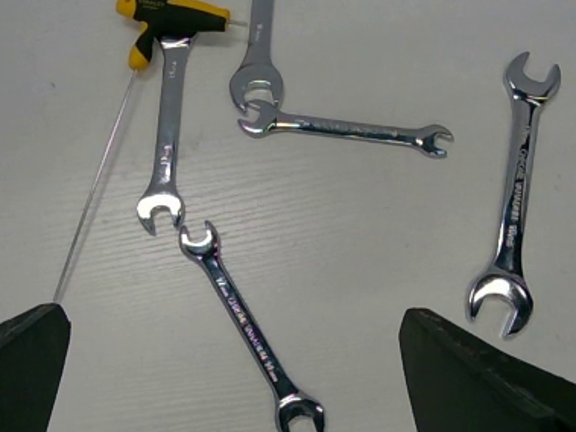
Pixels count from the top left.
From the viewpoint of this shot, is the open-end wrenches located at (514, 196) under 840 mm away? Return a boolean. True
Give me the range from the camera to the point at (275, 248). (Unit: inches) Around 14 in.
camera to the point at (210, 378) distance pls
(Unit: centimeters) Around 34 cm.
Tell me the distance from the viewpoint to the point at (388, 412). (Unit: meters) Around 0.34 m.
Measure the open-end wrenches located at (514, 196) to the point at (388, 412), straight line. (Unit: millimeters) Around 152 mm.
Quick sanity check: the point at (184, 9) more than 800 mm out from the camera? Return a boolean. False
